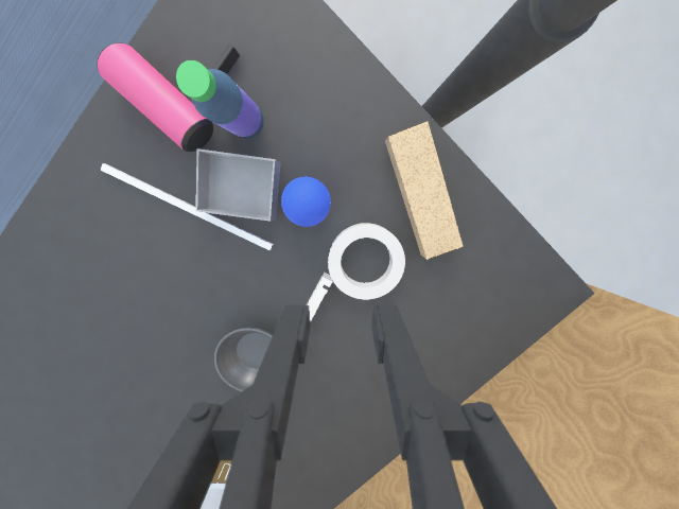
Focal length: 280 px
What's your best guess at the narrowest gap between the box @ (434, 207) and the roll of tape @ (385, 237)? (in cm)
2.6

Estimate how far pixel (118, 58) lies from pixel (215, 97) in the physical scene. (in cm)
17.0

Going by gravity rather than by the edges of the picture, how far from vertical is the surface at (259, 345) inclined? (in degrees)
90

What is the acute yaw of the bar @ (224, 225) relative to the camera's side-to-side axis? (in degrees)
26

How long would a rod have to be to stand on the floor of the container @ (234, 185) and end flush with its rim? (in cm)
3.1

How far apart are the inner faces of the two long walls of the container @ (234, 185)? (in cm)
7.7

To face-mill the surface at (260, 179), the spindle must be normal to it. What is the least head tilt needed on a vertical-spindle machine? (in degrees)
0

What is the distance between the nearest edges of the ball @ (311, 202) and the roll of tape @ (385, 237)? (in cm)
3.3

